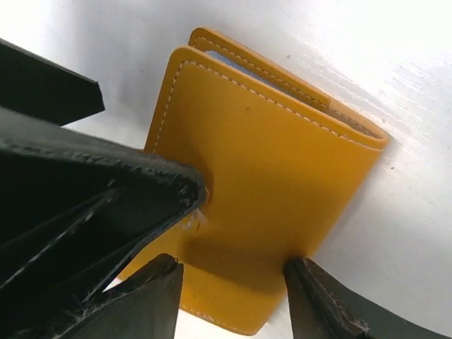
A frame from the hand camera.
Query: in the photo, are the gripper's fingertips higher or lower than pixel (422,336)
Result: The gripper's fingertips are higher in the photo.
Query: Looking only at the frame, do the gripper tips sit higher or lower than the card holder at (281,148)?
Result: The gripper tips are lower in the frame.
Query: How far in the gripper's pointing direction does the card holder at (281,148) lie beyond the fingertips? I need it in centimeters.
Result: About 1.7 centimeters, forward only.
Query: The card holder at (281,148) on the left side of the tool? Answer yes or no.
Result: no
